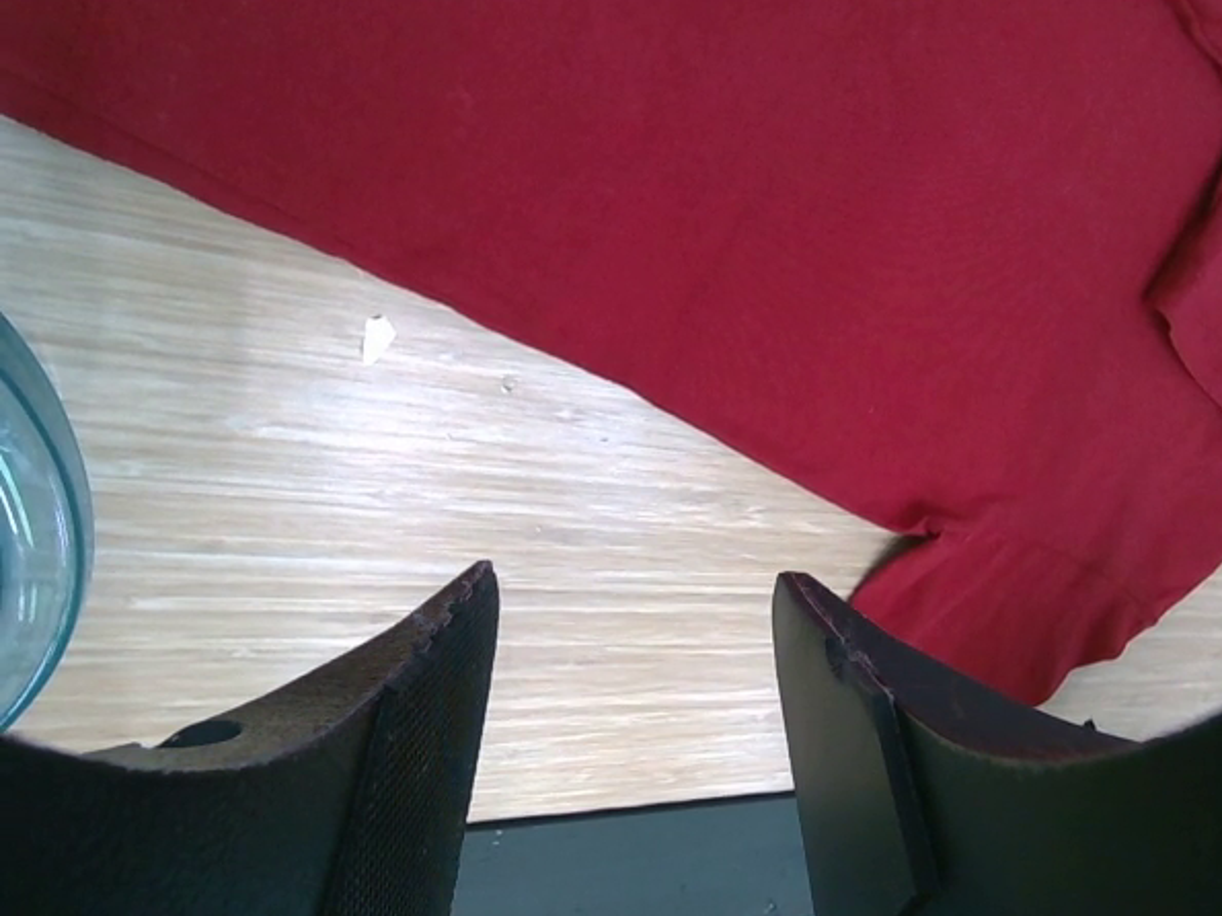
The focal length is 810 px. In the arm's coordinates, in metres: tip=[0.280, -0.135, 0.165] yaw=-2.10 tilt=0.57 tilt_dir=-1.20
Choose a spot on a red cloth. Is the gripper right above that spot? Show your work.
Red cloth: at (865, 226)
Where the gripper would land: (480, 358)
Error right in the picture ≈ 0.149 m
Error up in the picture ≈ 0.038 m
Picture right, in the arm's axes = (cos(yaw), sin(yaw)) = (cos(-2.10), sin(-2.10)) = (-0.505, -0.863)
Picture up, in the arm's axes = (-sin(yaw), cos(yaw)) = (0.863, -0.505)
Move = error right * picture right + error up * picture up = 0.149 * (-0.505, -0.863) + 0.038 * (0.863, -0.505) = (-0.042, -0.148) m
Goal = tip + move = (0.280, -0.135) + (-0.042, -0.148) = (0.238, -0.283) m
Distance to move = sqrt((-0.042)^2 + (-0.148)^2) = 0.154 m
Lined up (within 0.02 m)? 0.154 >= 0.02, so no
